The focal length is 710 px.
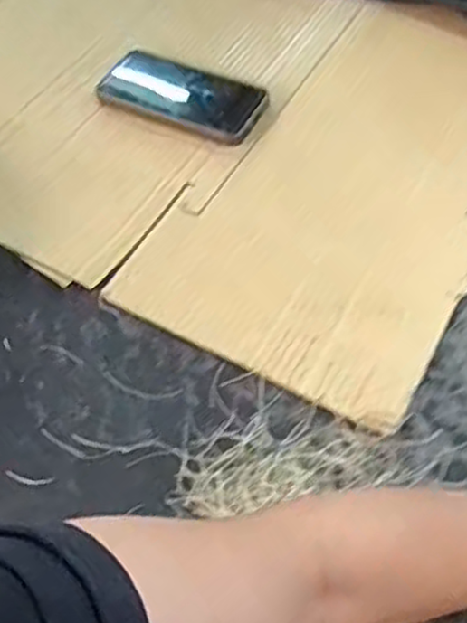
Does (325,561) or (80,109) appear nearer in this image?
(325,561)

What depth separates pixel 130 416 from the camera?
53.7 cm

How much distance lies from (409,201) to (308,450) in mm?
258

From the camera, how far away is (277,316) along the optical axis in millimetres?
571

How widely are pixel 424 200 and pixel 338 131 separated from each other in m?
0.11

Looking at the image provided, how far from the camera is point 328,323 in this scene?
1.852 ft

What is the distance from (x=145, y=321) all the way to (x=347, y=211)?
207mm

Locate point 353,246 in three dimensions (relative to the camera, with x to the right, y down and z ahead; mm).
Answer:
(105, -57, 608)

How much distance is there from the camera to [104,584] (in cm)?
25.8

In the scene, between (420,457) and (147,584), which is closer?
(147,584)

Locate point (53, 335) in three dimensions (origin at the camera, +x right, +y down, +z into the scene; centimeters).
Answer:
(-14.1, 1.7, 57.5)

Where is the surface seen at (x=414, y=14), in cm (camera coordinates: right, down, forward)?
(20.5, -33.5, 76.4)

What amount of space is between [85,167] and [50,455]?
0.27m

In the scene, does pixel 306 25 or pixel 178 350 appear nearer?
pixel 178 350

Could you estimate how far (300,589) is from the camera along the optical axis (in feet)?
1.01

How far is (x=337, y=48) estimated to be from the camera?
2.415 ft

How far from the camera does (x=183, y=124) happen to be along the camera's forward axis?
0.69m

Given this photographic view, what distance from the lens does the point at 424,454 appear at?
1.660 ft

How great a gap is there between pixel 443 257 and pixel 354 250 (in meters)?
0.08

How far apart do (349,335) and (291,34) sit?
377 mm

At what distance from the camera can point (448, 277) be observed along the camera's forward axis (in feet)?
1.90

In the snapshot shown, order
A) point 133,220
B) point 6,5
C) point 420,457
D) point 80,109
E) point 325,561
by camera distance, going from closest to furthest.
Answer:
point 325,561 → point 420,457 → point 133,220 → point 80,109 → point 6,5

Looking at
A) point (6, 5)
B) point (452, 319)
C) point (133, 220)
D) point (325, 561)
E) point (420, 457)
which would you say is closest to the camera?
point (325, 561)
